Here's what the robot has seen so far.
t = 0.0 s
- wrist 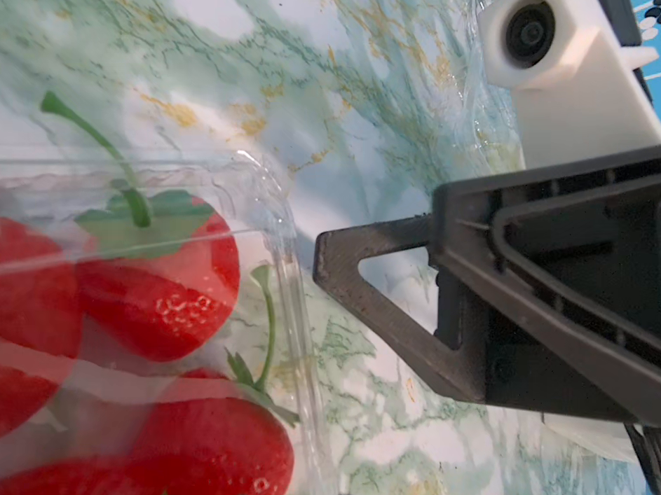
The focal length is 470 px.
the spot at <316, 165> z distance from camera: 20.9 centimeters
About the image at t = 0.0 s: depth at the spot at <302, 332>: 18.6 centimeters
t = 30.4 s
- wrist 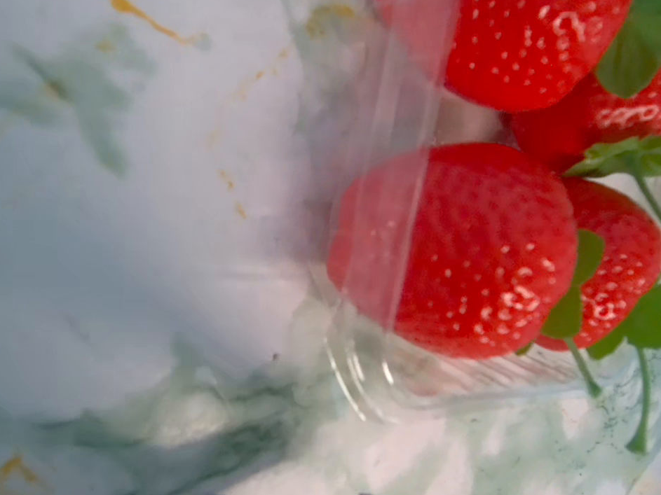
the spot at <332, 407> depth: 11.0 centimeters
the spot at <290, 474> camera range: 10.5 centimeters
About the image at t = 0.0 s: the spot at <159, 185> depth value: 14.4 centimeters
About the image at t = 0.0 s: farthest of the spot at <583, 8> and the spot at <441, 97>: The spot at <441, 97>
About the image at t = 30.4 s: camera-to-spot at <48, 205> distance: 6.6 centimeters
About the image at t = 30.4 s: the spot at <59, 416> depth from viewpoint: 7.2 centimeters
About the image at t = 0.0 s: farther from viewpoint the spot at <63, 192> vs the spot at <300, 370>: The spot at <300, 370>
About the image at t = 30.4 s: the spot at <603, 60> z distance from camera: 10.5 centimeters
